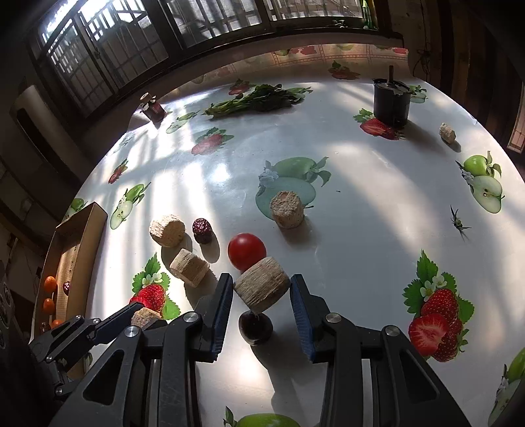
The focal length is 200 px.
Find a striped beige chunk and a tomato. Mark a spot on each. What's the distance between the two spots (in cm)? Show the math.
Striped beige chunk: at (265, 282), depth ≈ 10.9 cm
Tomato: at (246, 249), depth ≈ 15.0 cm
Offset in the image plane ≈ 1.8 cm
Depth offset = 15.0 - 10.9 = 4.1 cm
Distance = sqrt(offset in the image plane^2 + depth offset^2) = sqrt(1.8^2 + 4.1^2) = 4.5 cm
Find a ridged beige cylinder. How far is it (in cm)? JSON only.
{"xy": [188, 267], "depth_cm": 15.2}
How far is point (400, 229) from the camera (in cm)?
14.5
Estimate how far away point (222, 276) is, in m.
0.111
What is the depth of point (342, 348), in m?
0.058
